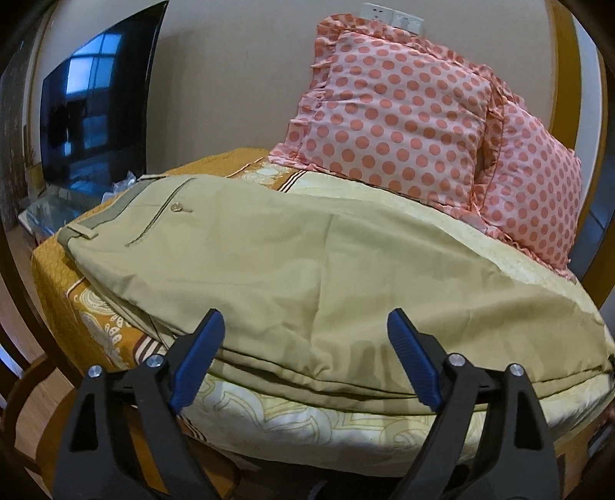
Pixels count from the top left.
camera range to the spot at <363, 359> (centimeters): 11.3
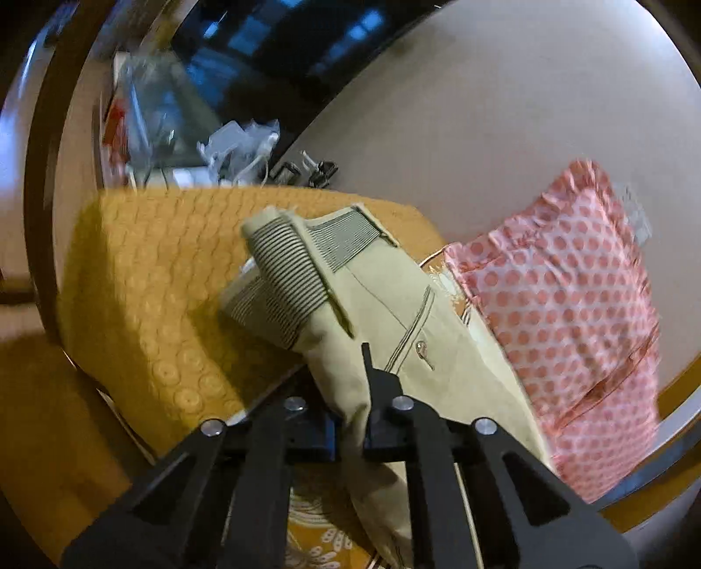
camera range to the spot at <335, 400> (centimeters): 7.9
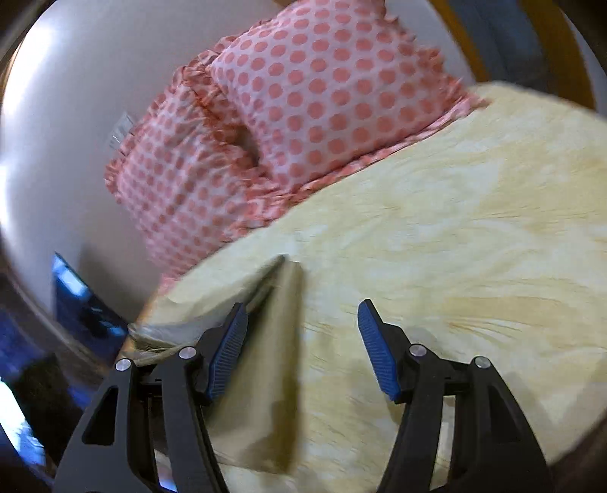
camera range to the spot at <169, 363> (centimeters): 6.6
